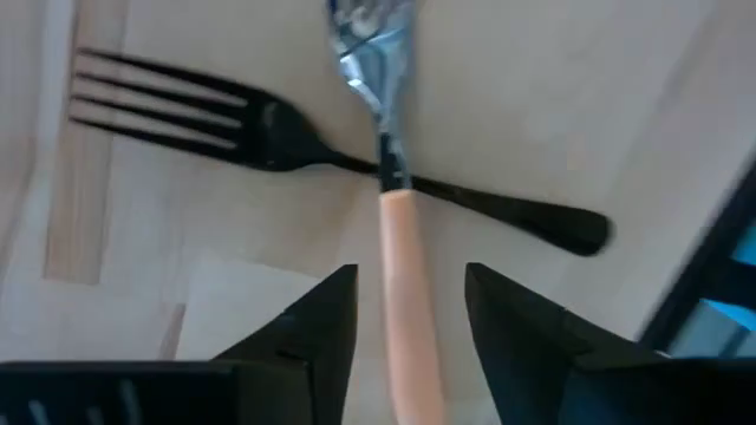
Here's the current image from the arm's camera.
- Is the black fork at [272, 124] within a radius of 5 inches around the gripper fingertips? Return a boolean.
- true
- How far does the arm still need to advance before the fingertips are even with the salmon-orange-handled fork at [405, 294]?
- 0.8 inches
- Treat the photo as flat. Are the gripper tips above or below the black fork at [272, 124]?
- below
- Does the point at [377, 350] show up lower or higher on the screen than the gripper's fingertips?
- lower
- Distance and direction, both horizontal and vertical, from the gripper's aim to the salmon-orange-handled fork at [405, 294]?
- left: 0.1 inches and down: 0.6 inches
